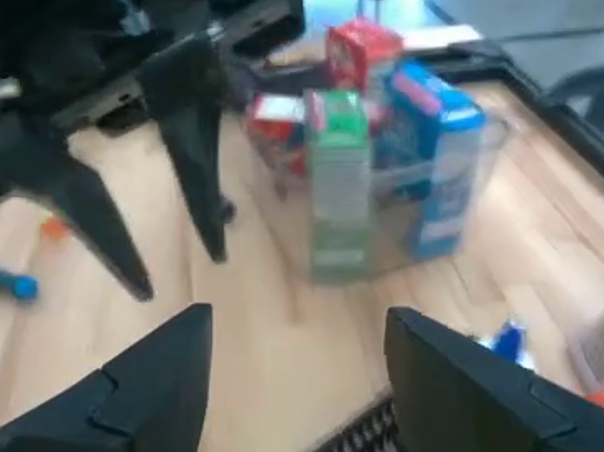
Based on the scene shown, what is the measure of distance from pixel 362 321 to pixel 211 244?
0.209 metres

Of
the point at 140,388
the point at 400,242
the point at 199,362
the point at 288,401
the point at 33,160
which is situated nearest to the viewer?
the point at 140,388

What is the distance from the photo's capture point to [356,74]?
0.451 m

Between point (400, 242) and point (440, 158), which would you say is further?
point (400, 242)

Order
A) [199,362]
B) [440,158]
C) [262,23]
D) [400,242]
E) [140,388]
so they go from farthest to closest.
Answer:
[400,242]
[440,158]
[262,23]
[199,362]
[140,388]

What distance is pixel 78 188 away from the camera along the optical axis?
20.1cm

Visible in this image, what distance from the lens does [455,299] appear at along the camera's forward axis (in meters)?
0.405

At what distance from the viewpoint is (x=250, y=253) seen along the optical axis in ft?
1.458

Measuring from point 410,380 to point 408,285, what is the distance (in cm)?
33.0

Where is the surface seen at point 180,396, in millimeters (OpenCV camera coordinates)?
(-18, 25, 76)

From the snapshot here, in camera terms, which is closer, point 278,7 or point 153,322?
point 278,7

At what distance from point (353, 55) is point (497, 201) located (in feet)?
0.607

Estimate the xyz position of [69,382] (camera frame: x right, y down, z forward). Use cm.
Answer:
(-15.7, 10.6, 34.8)

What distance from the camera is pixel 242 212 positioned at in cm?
48.5

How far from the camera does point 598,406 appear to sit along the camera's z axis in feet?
0.223

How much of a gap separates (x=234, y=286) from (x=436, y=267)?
0.527 feet

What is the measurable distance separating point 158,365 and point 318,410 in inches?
11.01

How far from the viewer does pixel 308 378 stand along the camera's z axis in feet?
1.157

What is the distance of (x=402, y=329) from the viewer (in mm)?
97

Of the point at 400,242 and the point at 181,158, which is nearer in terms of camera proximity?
the point at 181,158

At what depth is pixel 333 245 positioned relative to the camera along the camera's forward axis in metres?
0.393

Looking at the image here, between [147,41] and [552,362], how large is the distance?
320 mm

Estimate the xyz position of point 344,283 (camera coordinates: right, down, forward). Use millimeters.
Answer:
(32, 45, 418)
